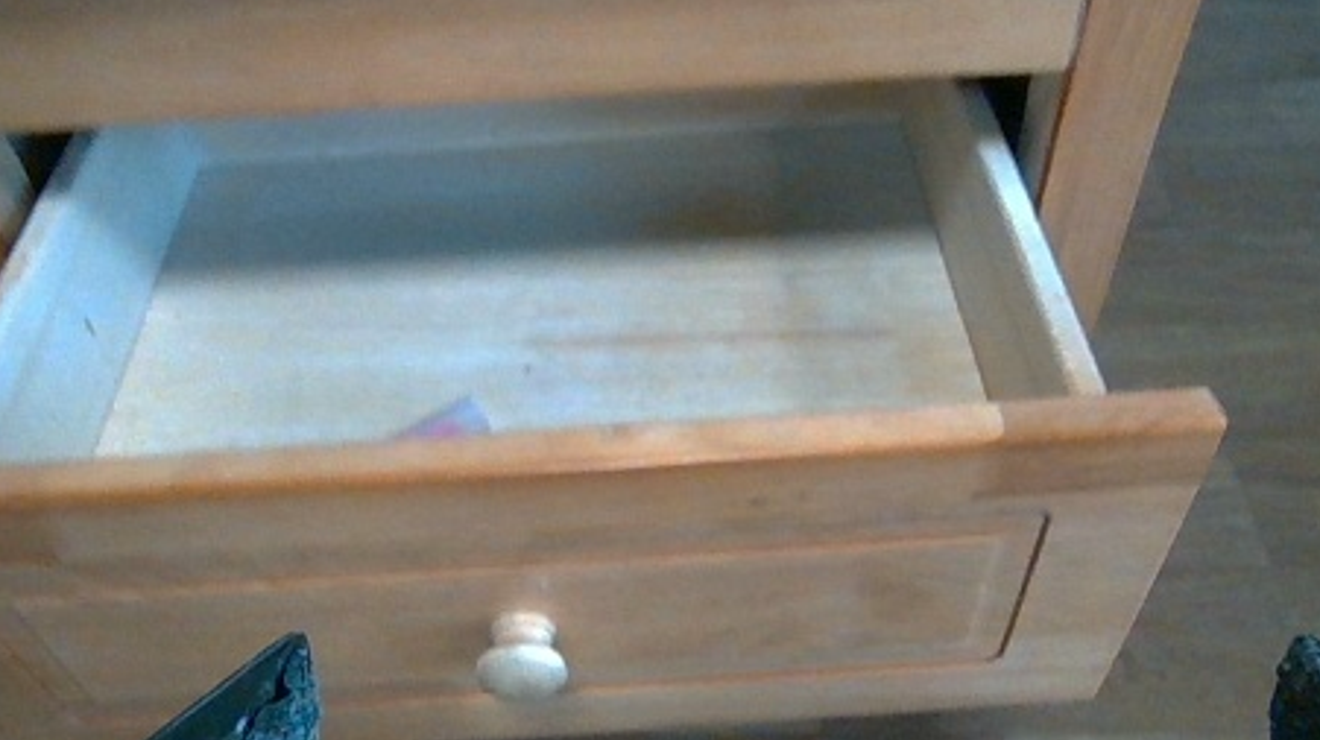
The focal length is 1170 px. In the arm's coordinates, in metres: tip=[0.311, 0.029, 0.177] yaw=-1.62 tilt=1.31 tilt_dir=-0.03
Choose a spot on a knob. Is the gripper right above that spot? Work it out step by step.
Knob: pixel (522, 656)
Where the gripper would land: below the image
Offset right in the image ~ -0.061 m
Offset up in the image ~ 0.120 m
Image right, in the arm's axes = (cos(yaw), sin(yaw)) = (cos(-1.62), sin(-1.62)) = (-0.049, -0.999)
Image up, in the arm's axes = (-sin(yaw), cos(yaw)) = (0.999, -0.049)
Move = offset right * image right + offset up * image up = -0.061 * (-0.049, -0.999) + 0.120 * (0.999, -0.049) = (0.123, 0.055) m
Goal = tip + move = (0.311, 0.029) + (0.123, 0.055) = (0.434, 0.084) m
Length of the move = sqrt(0.123**2 + 0.055**2) = 0.135 m
Lined up (within 0.02 m)? 0.135 >= 0.02, so no
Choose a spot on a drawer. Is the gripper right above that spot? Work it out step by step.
Drawer: pixel (62, 317)
Where the gripper would land: below the image
Offset right in the image ~ -0.234 m
Offset up in the image ~ 0.249 m
Image right, in the arm's axes = (cos(yaw), sin(yaw)) = (cos(-1.62), sin(-1.62)) = (-0.049, -0.999)
Image up, in the arm's axes = (-sin(yaw), cos(yaw)) = (0.999, -0.049)
Move = offset right * image right + offset up * image up = -0.234 * (-0.049, -0.999) + 0.249 * (0.999, -0.049) = (0.260, 0.222) m
Goal = tip + move = (0.311, 0.029) + (0.260, 0.222) = (0.571, 0.251) m
Length of the move = sqrt(0.260**2 + 0.222**2) = 0.342 m
Lined up (within 0.02 m)? 0.342 >= 0.02, so no
